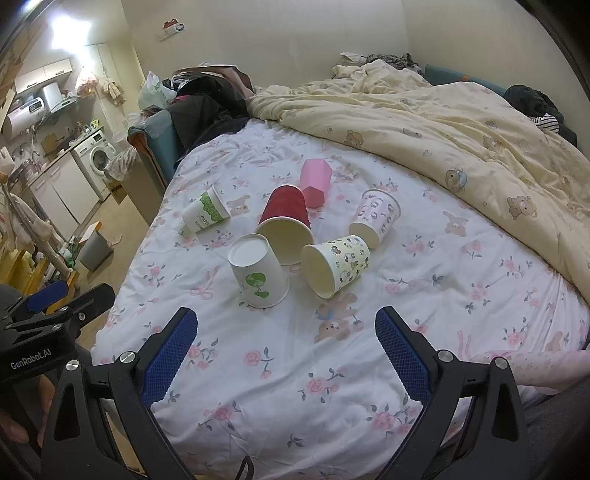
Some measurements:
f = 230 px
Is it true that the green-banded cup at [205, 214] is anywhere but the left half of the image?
no

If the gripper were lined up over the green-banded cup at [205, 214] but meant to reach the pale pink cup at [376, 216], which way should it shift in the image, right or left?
right

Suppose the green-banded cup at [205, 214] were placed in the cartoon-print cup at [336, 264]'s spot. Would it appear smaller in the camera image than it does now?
no

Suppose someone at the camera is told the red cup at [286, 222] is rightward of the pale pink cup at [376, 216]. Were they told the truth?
no

